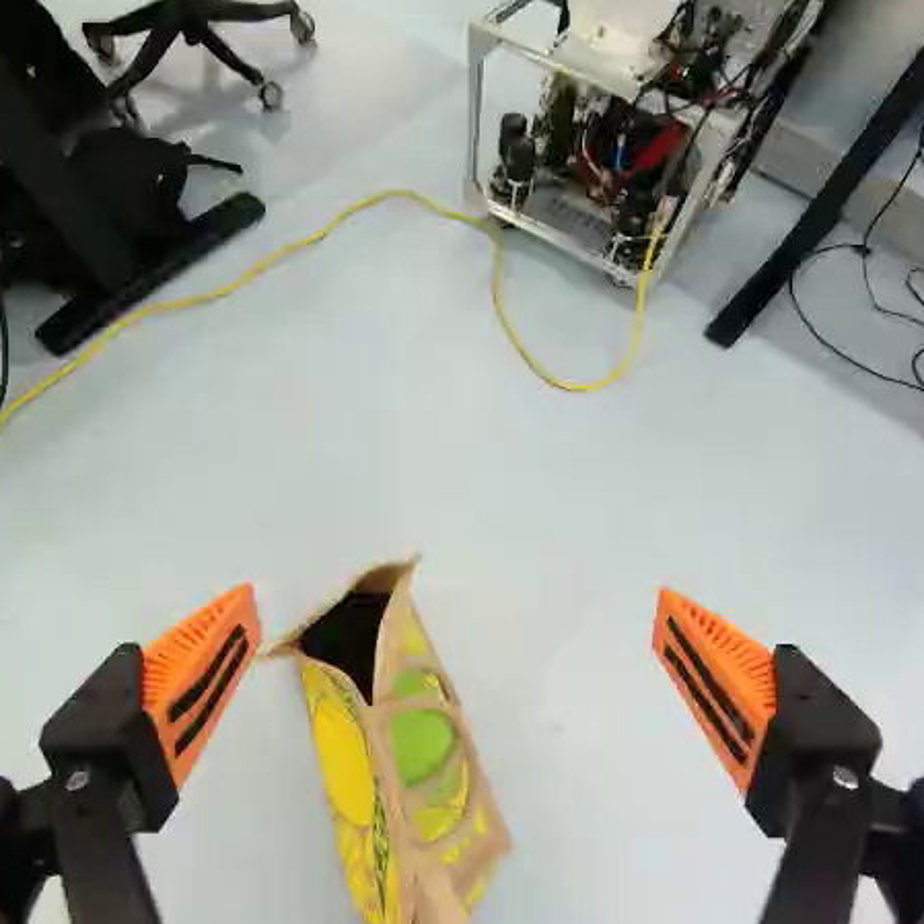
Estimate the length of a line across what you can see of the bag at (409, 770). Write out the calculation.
Real size ≈ 21.7 cm
Endpoints: (327, 797), (474, 750)
Apparent size = sqrt((474 - 327)^2 + (797 - 750)^2) = 154 px
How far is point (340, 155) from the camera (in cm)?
133.1
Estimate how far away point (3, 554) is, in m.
0.885
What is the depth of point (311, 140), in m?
1.355
